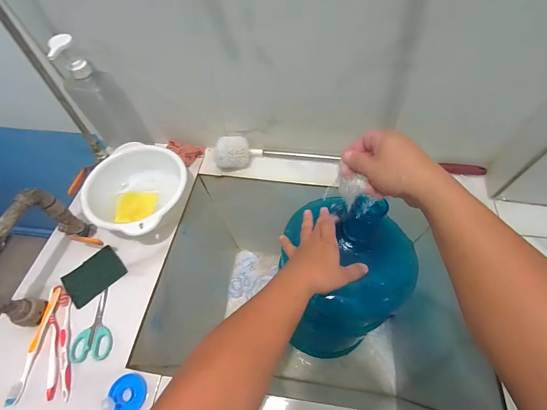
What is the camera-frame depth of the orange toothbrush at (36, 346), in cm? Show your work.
Opposite edges: (60, 285), (10, 405)
Actual size across the line of sight ~ 22.1 cm
Apparent size = sqrt((60 - 10)**2 + (405 - 285)**2) = 130 px
Focal length ~ 280 px
Distance = focal length * actual size / apparent size = 280 * 22.1 / 130 = 47.6 cm
